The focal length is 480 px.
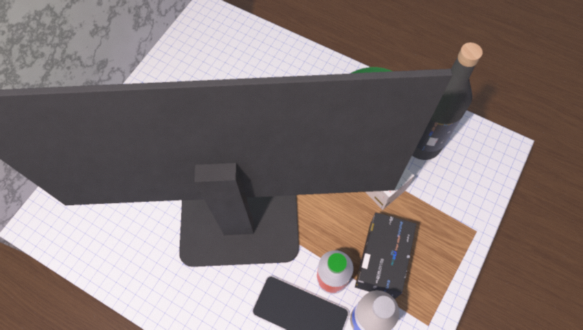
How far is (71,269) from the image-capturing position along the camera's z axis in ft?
2.901

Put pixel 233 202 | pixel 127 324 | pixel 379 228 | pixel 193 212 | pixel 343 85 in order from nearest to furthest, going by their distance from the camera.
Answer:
pixel 343 85
pixel 233 202
pixel 379 228
pixel 193 212
pixel 127 324

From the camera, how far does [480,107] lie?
1736mm

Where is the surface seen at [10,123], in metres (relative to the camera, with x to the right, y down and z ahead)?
(-0.311, -0.046, 0.535)

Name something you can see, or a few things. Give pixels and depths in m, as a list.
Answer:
- bottle (449,104): 0.776 m
- monitor (221,149): 0.619 m
- box (386,255): 0.810 m

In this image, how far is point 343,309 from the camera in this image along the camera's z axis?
84.0 centimetres

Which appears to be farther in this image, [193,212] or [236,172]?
[193,212]

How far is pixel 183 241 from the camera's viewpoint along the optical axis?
2.922ft

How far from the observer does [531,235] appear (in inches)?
60.90

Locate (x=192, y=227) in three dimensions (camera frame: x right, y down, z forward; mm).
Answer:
(-185, 116, 901)

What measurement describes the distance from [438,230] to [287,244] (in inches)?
11.09

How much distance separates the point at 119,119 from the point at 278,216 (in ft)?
1.410

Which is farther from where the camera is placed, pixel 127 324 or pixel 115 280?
pixel 127 324

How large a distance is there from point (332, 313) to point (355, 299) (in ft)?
0.163

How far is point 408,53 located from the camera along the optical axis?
1.834m

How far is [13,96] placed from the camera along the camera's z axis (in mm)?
486

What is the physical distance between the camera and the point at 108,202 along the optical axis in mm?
782

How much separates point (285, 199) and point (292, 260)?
0.117 metres
